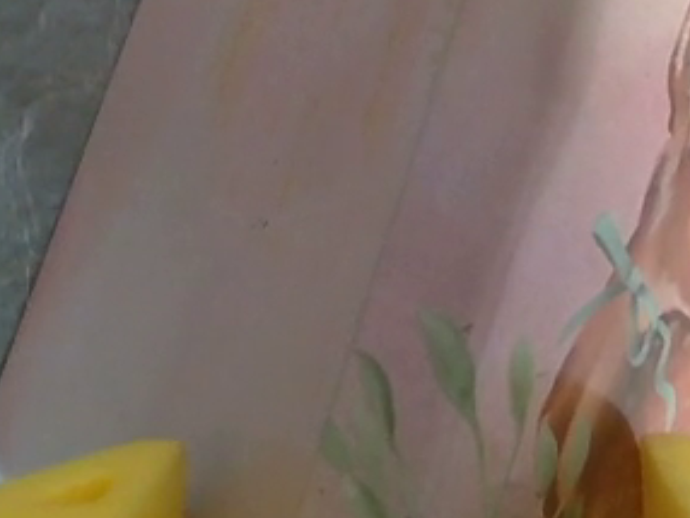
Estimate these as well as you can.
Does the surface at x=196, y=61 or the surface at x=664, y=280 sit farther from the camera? The surface at x=196, y=61
